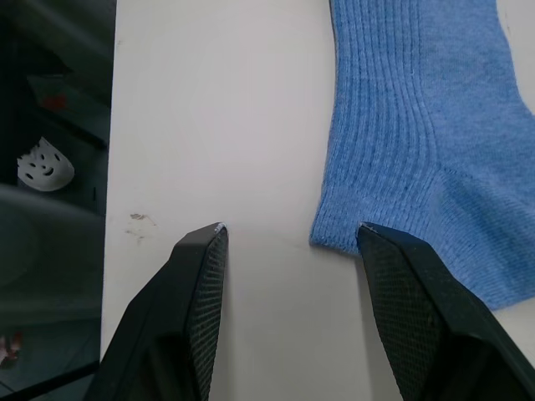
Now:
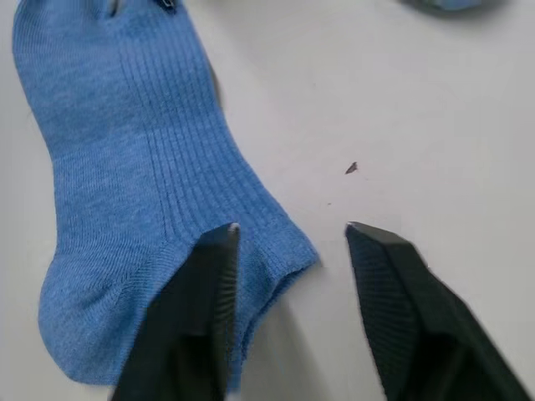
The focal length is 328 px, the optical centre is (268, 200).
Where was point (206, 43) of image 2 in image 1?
out of view
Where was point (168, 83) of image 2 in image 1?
out of view
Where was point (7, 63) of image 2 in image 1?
out of view
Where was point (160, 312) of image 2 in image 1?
on the gripper
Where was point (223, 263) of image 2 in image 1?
on the gripper
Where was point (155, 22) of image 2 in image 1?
out of view
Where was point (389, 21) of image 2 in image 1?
out of view
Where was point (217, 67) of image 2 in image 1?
out of view
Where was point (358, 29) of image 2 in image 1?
out of view
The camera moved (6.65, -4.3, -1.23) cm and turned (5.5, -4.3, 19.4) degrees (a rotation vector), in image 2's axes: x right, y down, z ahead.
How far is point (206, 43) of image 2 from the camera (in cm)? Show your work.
Match in image 1: out of view, so can't triangulate
Estimated depth ≈ 16.0 cm
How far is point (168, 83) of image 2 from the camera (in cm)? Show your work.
Match in image 1: out of view, so can't triangulate
Estimated depth ≈ 14.9 cm
